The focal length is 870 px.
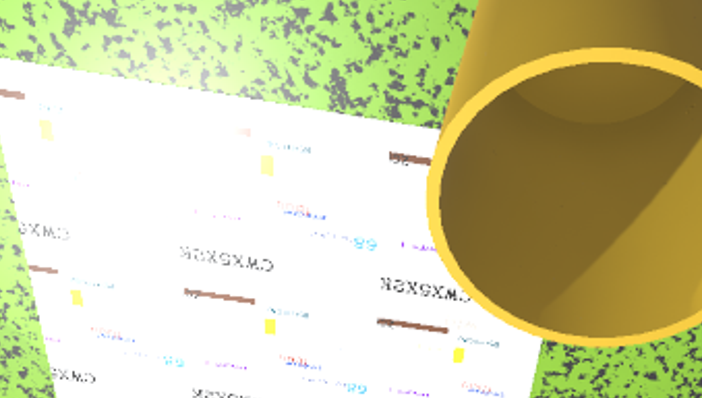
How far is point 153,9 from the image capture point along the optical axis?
1.011 ft

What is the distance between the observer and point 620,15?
17.3 cm

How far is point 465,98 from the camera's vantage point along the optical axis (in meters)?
0.178

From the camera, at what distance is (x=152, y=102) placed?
0.328 m

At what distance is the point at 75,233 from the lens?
1.215 ft

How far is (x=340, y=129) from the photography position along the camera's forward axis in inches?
12.45

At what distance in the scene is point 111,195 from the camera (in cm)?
35.6
